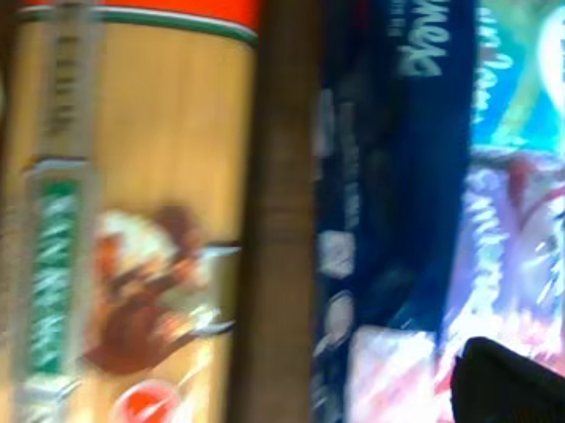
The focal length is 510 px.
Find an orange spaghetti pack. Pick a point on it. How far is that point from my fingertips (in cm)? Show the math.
Where the fingertips would meet: pixel (202, 369), depth ≈ 9.5 cm
Orange spaghetti pack: pixel (121, 231), depth ≈ 17.1 cm
Forward = object depth - fingertip depth = 17.1 - 9.5 = 7.6 cm
Right of the fingertips ≈ -2.8 cm
Down from the fingertips ≈ -1.9 cm
Distance = √(forward² + right² + down²) = √(7.6² + (-2.8)² + (-1.9)²) = 8.3 cm
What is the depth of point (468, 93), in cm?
13.8
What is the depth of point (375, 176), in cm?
15.2
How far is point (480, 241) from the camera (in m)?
0.138
